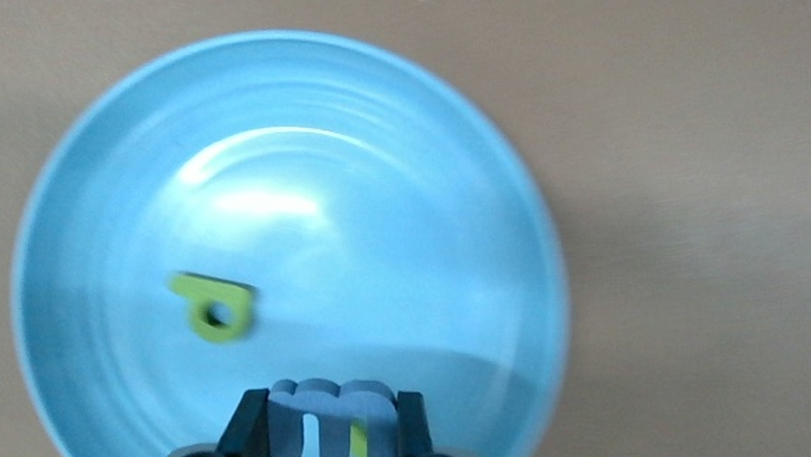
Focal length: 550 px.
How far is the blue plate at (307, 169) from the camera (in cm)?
19.5
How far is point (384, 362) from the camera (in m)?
0.209
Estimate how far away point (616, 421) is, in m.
0.213
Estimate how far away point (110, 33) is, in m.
0.214
